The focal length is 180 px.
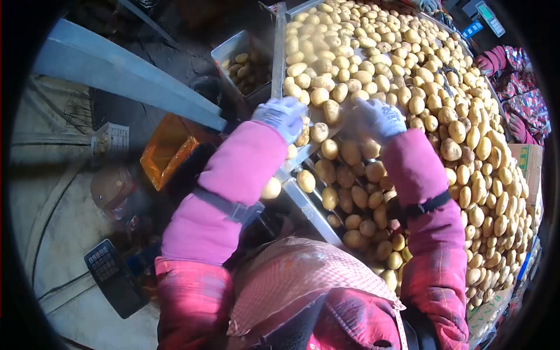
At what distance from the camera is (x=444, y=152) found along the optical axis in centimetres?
27.7

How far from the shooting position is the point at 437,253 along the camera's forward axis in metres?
0.172

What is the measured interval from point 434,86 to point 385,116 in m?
0.252

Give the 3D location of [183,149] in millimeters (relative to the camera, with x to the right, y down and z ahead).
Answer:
(-386, -112, 616)

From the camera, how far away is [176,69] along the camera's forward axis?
1389 mm

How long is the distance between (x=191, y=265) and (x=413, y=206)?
0.364 meters

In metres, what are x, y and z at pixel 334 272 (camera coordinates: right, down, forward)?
(0.054, 0.099, 0.165)

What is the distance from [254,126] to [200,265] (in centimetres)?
20.7

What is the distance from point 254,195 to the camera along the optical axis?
25.8 centimetres

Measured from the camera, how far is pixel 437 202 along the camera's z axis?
210mm

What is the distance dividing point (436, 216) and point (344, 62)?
0.418 metres

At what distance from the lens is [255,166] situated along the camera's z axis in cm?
25.0

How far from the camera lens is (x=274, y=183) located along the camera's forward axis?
0.366 m

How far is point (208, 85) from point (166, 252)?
4.100ft

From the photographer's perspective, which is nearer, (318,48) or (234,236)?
(234,236)

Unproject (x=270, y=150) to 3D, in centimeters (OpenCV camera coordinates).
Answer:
(-1.9, -4.0, 25.9)

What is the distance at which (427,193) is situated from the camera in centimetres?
21.7

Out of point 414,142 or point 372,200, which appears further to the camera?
point 372,200

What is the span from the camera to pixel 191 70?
52.82 inches

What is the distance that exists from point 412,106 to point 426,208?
0.264 meters
